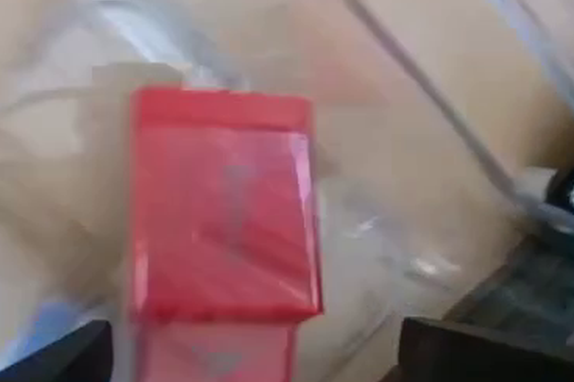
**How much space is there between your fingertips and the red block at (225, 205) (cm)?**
3.8

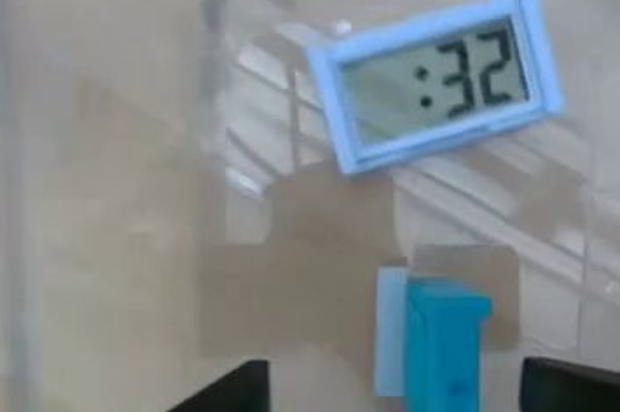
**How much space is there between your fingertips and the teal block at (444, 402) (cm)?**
3.7

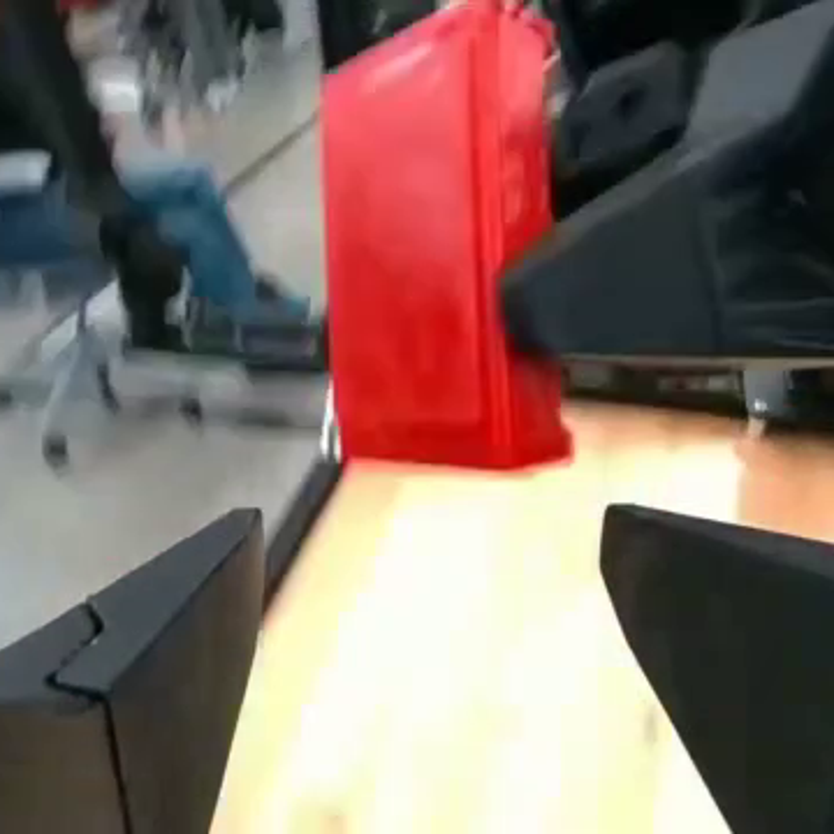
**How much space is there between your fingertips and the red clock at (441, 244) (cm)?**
4.2

